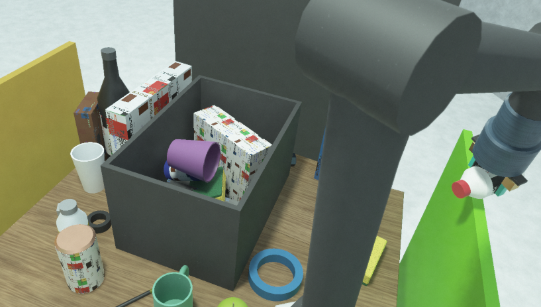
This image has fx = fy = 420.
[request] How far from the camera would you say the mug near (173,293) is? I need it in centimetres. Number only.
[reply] 76.2
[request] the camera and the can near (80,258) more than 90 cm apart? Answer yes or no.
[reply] no
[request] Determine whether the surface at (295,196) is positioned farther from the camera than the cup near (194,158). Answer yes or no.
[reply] yes
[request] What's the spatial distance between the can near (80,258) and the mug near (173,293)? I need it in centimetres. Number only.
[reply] 17.4
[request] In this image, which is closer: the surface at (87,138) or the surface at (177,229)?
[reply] surface at (177,229)
